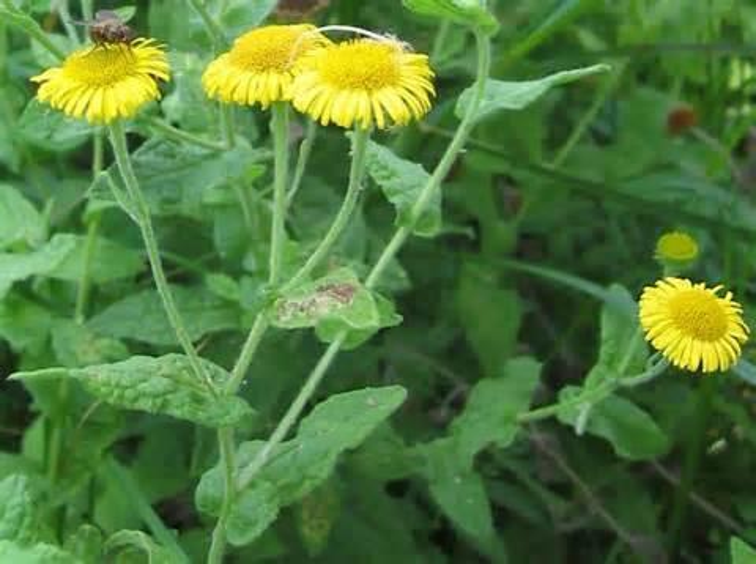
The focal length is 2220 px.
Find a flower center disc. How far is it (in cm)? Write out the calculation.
Pixel: (361, 66)
Endpoints: (320, 68), (397, 63)
Apparent span = sqrt((397 - 320)^2 + (68 - 63)^2) = 77 px
Physical span ≈ 1.4 cm
Distance = focal length * physical span / apparent span = 2220 * 1.4 / 77 = 40.4 cm
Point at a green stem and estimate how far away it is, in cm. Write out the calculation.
Pixel: (377, 270)
Endpoints: (244, 487), (490, 46)
Apparent span = sqrt((490 - 244)^2 + (487 - 46)^2) = 505 px
Physical span ≈ 10.3 cm
Distance = focal length * physical span / apparent span = 2220 * 10.3 / 505 = 45.3 cm
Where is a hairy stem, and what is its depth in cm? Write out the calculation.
Pixel: (155, 251)
Endpoints: (111, 125), (211, 393)
Apparent span = sqrt((211 - 111)^2 + (393 - 125)^2) = 286 px
Physical span ≈ 5.3 cm
Distance = focal length * physical span / apparent span = 2220 * 5.3 / 286 = 41.1 cm
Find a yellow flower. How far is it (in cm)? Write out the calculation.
Pixel: (364, 84)
Endpoints: (295, 84), (432, 84)
Apparent span = 432 - 295 = 137 px
Physical span ≈ 2.5 cm
Distance = focal length * physical span / apparent span = 2220 * 2.5 / 137 = 40.5 cm
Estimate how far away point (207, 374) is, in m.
0.441
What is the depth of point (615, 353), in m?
0.509
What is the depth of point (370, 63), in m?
0.406
